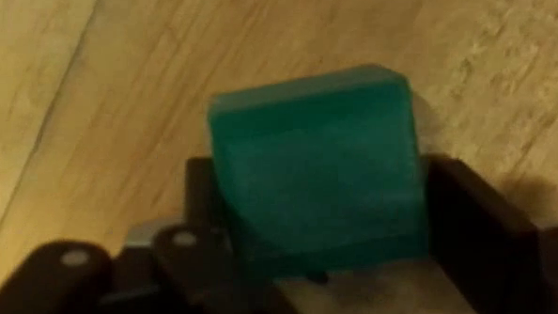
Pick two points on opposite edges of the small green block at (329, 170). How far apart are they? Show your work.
Real size ≈ 4.2 cm
Endpoints: (217, 186), (419, 159)
Size in pixels = √((419 − 217)² + (186 − 159)²) = 204 px
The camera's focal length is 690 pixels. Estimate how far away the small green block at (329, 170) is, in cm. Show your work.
Depth = focal length × real size ÷ size in pixels = 690 × 4.2 ÷ 204 = 14.2 cm
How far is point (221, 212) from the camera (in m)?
0.138
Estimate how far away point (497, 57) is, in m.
0.165
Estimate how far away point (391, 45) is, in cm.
16.6
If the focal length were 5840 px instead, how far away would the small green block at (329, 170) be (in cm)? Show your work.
Depth = focal length × real size ÷ size in pixels = 5840 × 4.2 ÷ 204 = 120.2 cm
